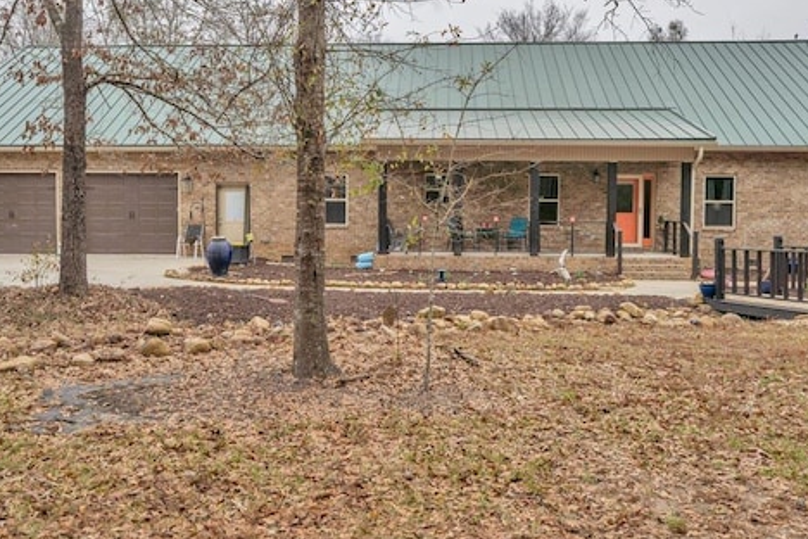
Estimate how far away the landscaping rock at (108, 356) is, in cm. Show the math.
Opposite edges: (93, 355), (126, 355)
True size: about 32.4 cm
Size in pixels = 126 - 93 = 33 px
Focal length: about 690 px
Distance from the camera = focal length * true size / size in pixels = 690 * 32.4 / 33 = 677.5 cm
